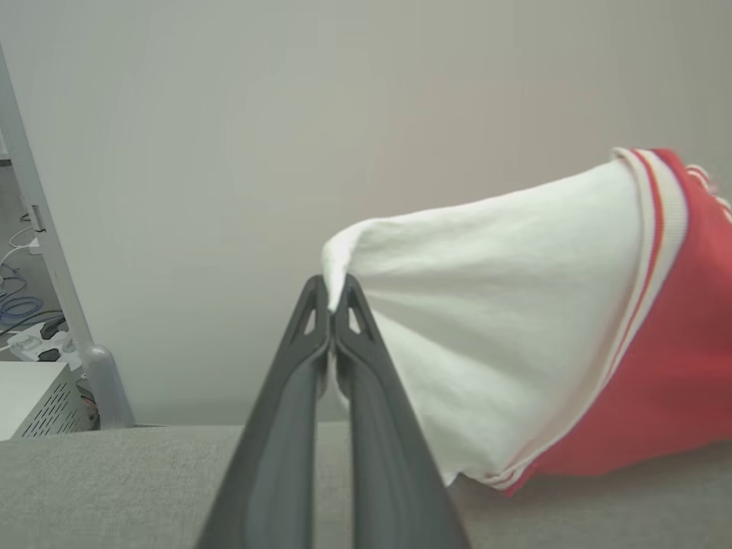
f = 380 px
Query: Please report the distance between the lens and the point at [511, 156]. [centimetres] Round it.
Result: 39cm, roughly.
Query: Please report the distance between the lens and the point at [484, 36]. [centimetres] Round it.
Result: 34cm, roughly.
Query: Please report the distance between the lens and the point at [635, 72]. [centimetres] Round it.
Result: 37cm, roughly.
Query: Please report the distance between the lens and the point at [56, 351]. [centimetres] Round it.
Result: 73cm, roughly.
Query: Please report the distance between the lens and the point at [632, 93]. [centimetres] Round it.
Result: 37cm, roughly.
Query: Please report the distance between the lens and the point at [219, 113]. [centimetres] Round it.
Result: 34cm, roughly.
